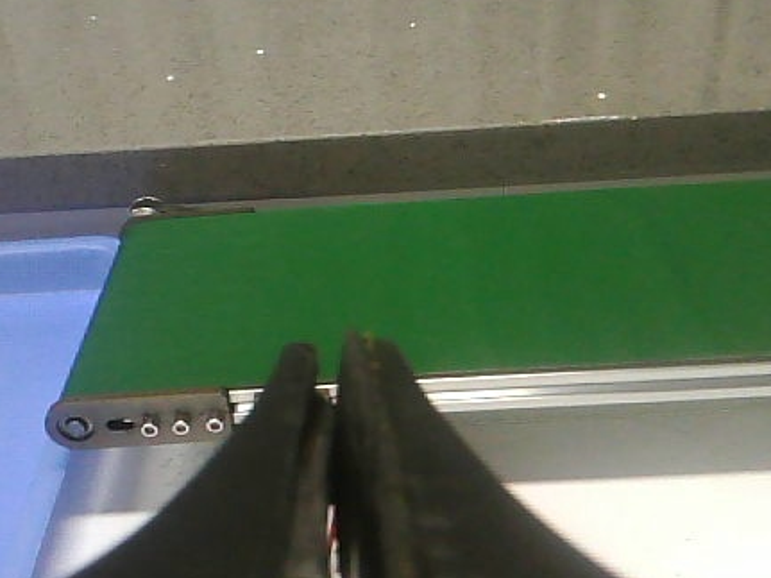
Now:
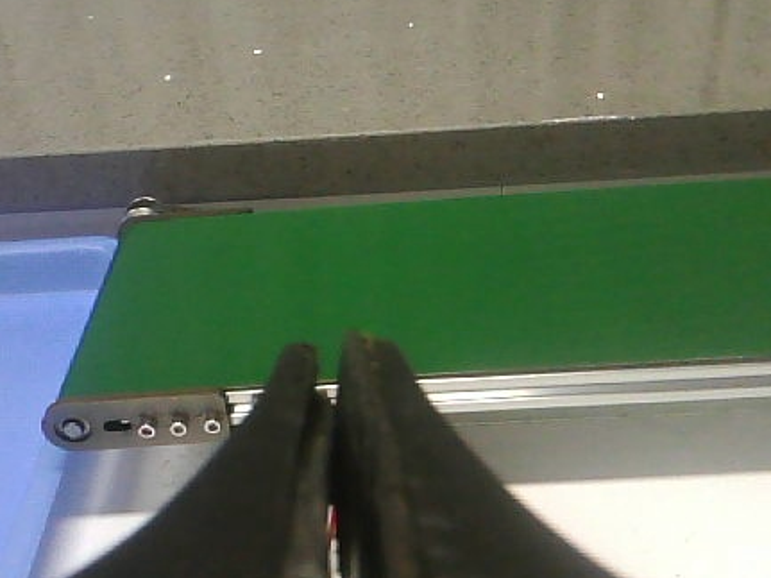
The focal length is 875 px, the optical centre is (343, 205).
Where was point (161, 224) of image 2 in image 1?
[164, 224]
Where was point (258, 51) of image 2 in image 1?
[260, 51]
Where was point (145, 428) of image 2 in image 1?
[148, 427]
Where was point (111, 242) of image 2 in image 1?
[114, 241]
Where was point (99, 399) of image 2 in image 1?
[101, 398]
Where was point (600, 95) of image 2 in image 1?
[601, 95]
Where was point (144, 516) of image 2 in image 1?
[145, 515]
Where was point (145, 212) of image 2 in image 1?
[148, 211]
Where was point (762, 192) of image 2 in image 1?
[763, 192]
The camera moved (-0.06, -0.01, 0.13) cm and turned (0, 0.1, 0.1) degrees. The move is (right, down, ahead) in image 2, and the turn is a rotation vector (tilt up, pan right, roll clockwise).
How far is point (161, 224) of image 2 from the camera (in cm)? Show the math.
Match in image 1: (164, 224)
Lens distortion: small
With the camera's turn undone = (164, 224) rotated by (0, -0.1, -0.1) degrees = (162, 224)
Shift in x = 162 − 161 = 1 px, too small to triangulate
Depth by eye ≈ 51.2 cm
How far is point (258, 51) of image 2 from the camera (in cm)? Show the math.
Match in image 1: (260, 51)
Lens distortion: small
With the camera's turn undone = (260, 51) rotated by (0, -0.1, -0.1) degrees = (258, 51)
Shift in x = 258 − 258 = 0 px, too small to triangulate
Depth by eye ≈ 68.2 cm
